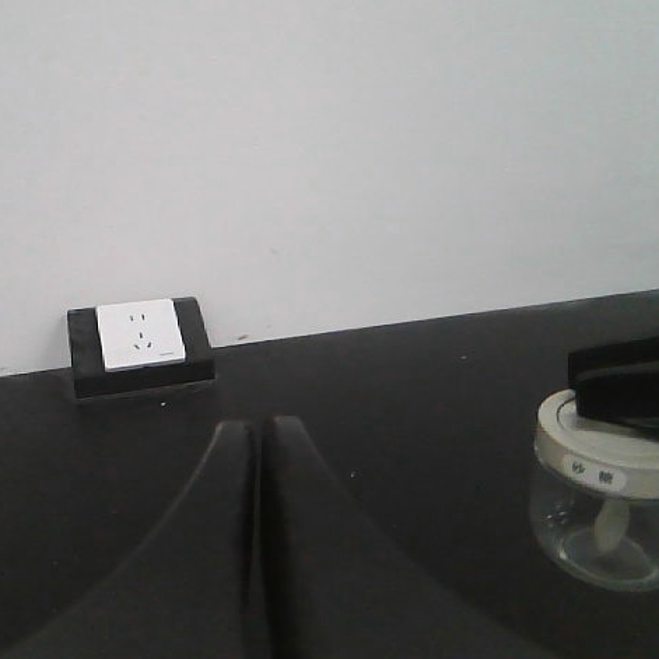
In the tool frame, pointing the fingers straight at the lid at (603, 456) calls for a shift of 159 millimeters right and 115 millimeters down.
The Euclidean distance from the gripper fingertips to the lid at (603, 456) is 256 millimeters.
